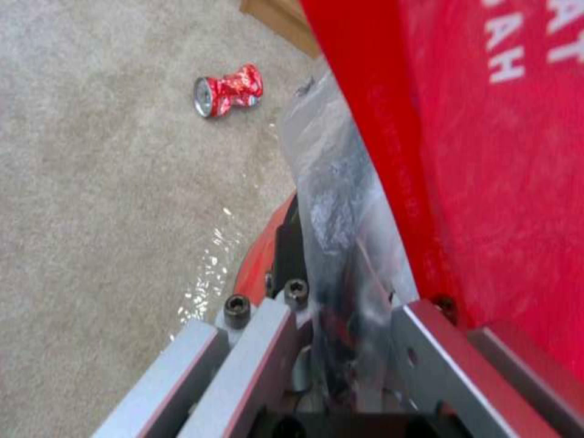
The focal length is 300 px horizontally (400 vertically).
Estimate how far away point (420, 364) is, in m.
0.08
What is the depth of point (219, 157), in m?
0.54
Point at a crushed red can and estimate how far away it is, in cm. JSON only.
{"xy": [228, 89], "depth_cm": 55.0}
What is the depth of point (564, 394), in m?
0.06
